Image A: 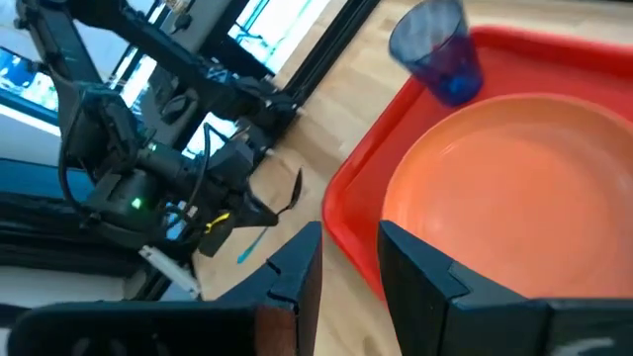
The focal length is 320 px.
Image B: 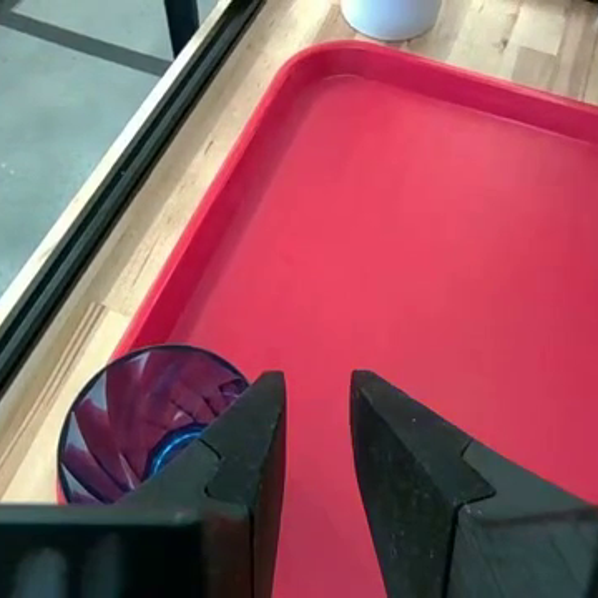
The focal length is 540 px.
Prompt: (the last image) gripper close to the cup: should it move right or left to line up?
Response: left

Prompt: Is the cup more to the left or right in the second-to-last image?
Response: right

